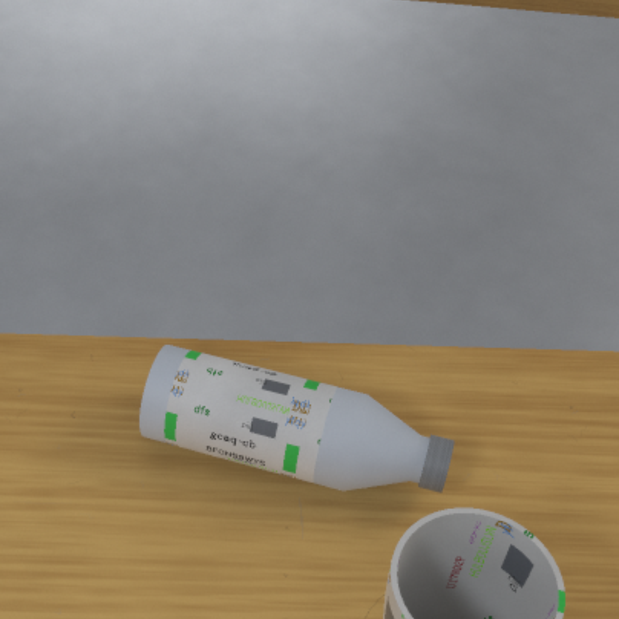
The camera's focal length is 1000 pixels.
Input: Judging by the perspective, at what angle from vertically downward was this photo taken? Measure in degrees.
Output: 43
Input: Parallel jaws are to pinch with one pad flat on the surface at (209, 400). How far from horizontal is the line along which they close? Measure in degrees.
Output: 58
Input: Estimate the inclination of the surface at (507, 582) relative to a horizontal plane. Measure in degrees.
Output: 85
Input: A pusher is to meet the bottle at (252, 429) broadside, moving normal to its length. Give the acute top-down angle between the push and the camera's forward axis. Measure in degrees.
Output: 15
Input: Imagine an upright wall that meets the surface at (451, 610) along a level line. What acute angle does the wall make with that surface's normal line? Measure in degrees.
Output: 78
